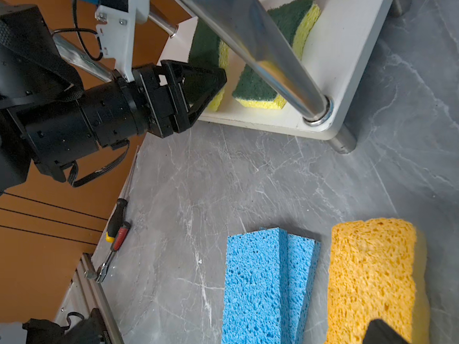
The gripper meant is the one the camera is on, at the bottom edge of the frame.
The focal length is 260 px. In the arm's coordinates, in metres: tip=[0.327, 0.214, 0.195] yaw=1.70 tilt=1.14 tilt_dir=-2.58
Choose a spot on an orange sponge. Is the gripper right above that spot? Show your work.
Orange sponge: pixel (368, 280)
Where the gripper would land: (355, 334)
Error right in the image ≈ 0.016 m
Error up in the image ≈ 0.030 m
Image right, in the arm's axes = (cos(yaw), sin(yaw)) = (cos(1.70), sin(1.70)) = (-0.129, 0.992)
Image up, in the arm's axes = (-sin(yaw), cos(yaw)) = (-0.992, -0.129)
Move = error right × image right + error up × image up = 0.016 × (-0.129, 0.992) + 0.030 × (-0.992, -0.129) = (-0.032, 0.012) m
New position = tip + move = (0.327, 0.214) + (-0.032, 0.012) = (0.295, 0.226) m
Length of the move = √((-0.032)² + 0.012²) = 0.034 m
Lined up (within 0.02 m)? 0.034 ≥ 0.02, so no
